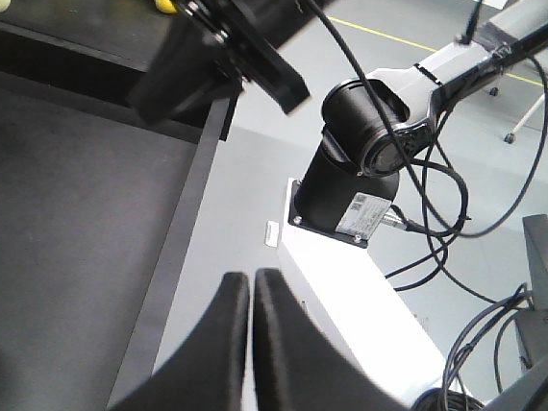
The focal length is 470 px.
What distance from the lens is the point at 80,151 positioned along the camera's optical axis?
631 mm

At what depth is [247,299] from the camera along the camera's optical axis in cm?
10.0

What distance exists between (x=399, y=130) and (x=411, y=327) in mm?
182

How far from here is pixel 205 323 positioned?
8.8 cm

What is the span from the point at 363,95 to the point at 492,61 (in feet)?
0.402

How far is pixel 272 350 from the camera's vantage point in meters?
0.084

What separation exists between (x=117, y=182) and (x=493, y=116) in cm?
290.9

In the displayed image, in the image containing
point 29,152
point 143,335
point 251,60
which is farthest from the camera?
point 29,152

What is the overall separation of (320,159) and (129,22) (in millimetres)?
658

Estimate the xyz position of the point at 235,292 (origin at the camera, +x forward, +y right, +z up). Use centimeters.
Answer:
(10.3, -0.8, -1.9)

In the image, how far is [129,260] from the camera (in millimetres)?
518

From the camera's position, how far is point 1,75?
2.325ft

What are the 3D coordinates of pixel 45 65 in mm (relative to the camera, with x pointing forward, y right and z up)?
(698, -344, 211)

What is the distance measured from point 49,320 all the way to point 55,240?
0.103m

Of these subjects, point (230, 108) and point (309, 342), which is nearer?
point (309, 342)

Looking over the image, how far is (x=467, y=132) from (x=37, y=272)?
8.768 feet

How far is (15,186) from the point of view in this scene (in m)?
0.552

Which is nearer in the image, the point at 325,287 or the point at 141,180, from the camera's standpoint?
the point at 325,287

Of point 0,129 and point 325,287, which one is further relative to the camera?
point 0,129

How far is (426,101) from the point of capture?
44.8 centimetres

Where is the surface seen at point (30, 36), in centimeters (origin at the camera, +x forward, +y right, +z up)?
(66.6, -35.2, 24.4)

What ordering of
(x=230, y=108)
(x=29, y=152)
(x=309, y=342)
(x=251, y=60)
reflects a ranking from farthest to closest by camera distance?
1. (x=230, y=108)
2. (x=29, y=152)
3. (x=251, y=60)
4. (x=309, y=342)

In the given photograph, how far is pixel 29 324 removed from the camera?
43.2 cm
